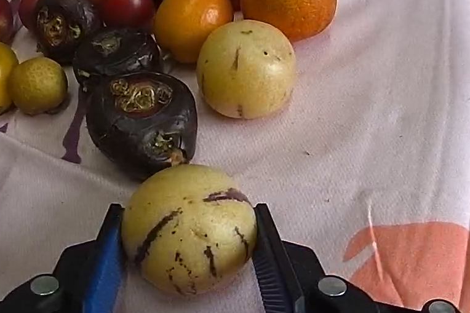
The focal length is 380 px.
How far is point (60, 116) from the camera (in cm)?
17.6
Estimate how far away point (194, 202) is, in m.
0.101
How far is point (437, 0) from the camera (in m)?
0.187
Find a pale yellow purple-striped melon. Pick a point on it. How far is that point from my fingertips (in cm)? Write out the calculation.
Where the fingertips would meet: pixel (193, 223), depth ≈ 12.9 cm
Pale yellow purple-striped melon: pixel (189, 230), depth ≈ 9.6 cm
Ahead = object depth - fingertip depth = 9.6 - 12.9 = -3.3 cm
Right of the fingertips ≈ -0.1 cm
Down from the fingertips ≈ -0.8 cm
Distance = √(ahead² + right² + down²) = √((-3.3)² + (-0.1)² + (-0.8)²) = 3.4 cm
